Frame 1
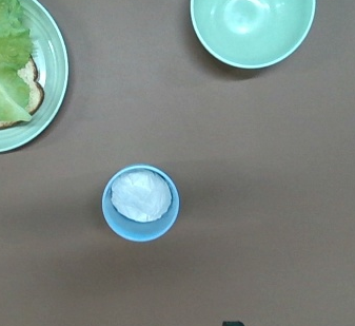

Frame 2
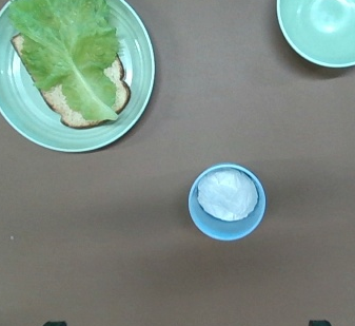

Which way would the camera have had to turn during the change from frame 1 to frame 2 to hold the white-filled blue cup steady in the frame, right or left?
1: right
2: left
1
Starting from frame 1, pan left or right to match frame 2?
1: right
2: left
2
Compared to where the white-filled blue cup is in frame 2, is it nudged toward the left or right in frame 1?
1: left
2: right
1
